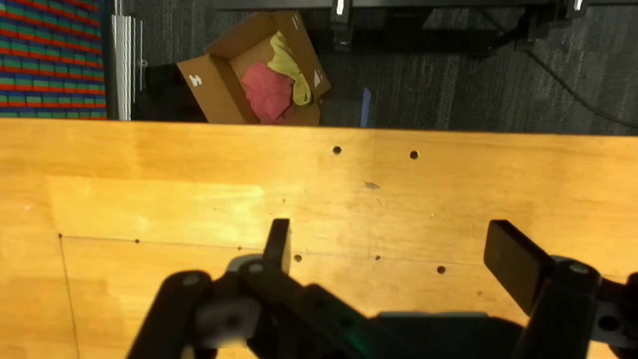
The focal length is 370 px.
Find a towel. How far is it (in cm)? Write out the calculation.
Pixel: (282, 64)
Edges: (270, 40), (303, 105)
Apparent span = sqrt((303 - 270)^2 + (105 - 40)^2) = 73 px
Actual span ≈ 25.5 cm
Distance = focal length * actual span / apparent span = 370 * 25.5 / 73 = 129.2 cm
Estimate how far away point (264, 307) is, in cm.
10.1
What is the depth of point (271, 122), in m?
1.310
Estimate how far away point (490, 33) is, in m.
1.223
